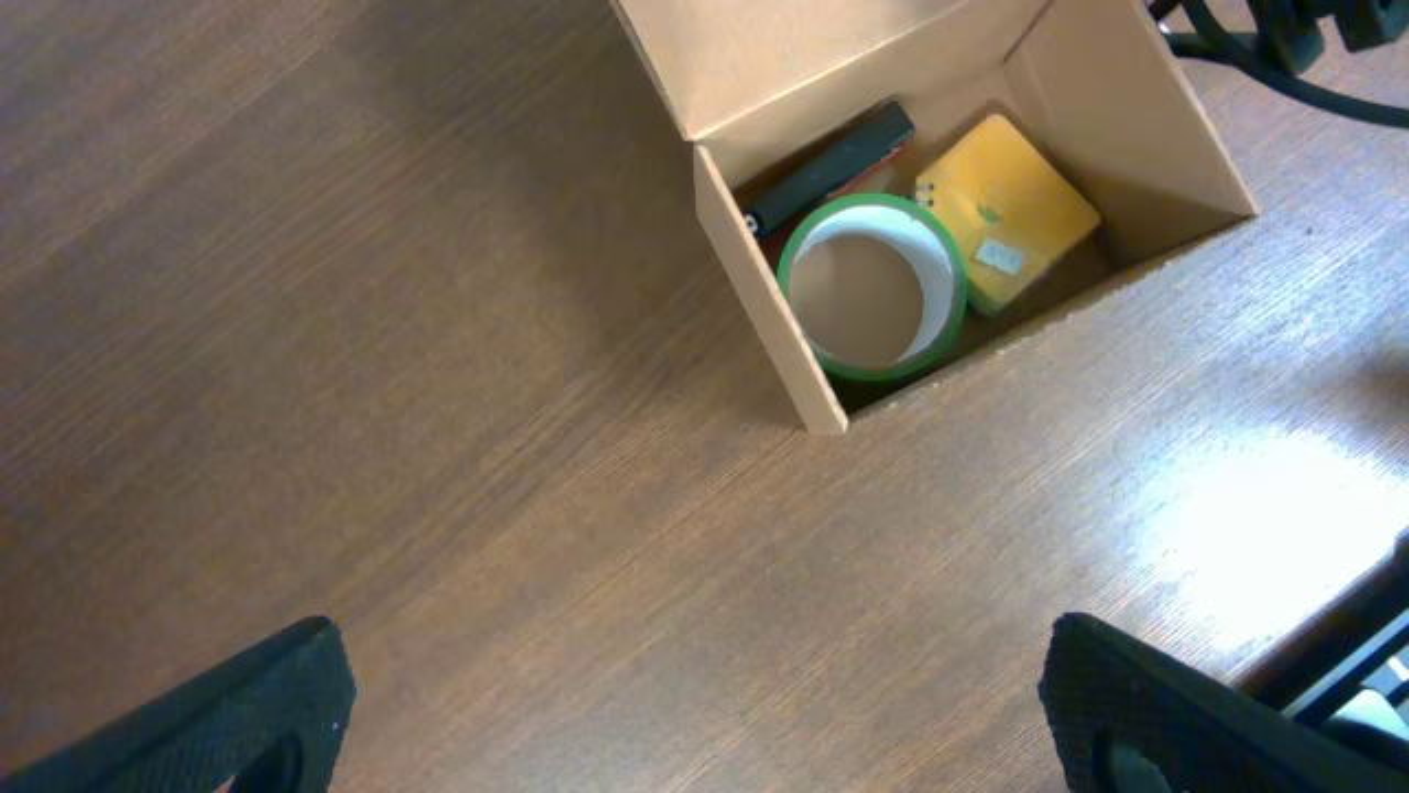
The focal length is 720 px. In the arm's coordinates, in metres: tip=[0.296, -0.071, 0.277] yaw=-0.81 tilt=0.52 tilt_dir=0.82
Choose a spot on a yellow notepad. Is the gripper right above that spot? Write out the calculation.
Yellow notepad: pixel (1016, 216)
Where the gripper would land: (723, 495)
Offset right in the picture: about 0.147 m
Offset up in the picture: about 0.143 m
Picture right, in the arm's axes = (cos(yaw), sin(yaw)) = (cos(-0.81), sin(-0.81)) = (0.689, -0.724)
Picture up, in the arm's axes = (-sin(yaw), cos(yaw)) = (0.724, 0.689)
Move = offset right * picture right + offset up * picture up = 0.147 * (0.689, -0.724) + 0.143 * (0.724, 0.689) = (0.205, -0.008) m
Target = tip + move = (0.296, -0.071) + (0.205, -0.008) = (0.501, -0.079) m
Length of the move = sqrt(0.205^2 + (-0.008)^2) = 0.205 m
Lined up (within 0.02 m)? 0.205 >= 0.02, so no
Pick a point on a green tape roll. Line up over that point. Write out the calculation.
Green tape roll: pixel (877, 216)
Where the gripper would land: (723, 495)
Offset right in the picture: about 0.075 m
Offset up in the picture: about 0.140 m
Picture right, in the arm's axes = (cos(yaw), sin(yaw)) = (cos(-0.81), sin(-0.81)) = (0.689, -0.724)
Picture up, in the arm's axes = (-sin(yaw), cos(yaw)) = (0.724, 0.689)
Move = offset right * picture right + offset up * picture up = 0.075 * (0.689, -0.724) + 0.140 * (0.724, 0.689) = (0.153, 0.042) m
Target = tip + move = (0.296, -0.071) + (0.153, 0.042) = (0.449, -0.029) m
Length of the move = sqrt(0.153^2 + 0.042^2) = 0.159 m
Already lined up (within 0.02 m)? 0.159 >= 0.02, so no
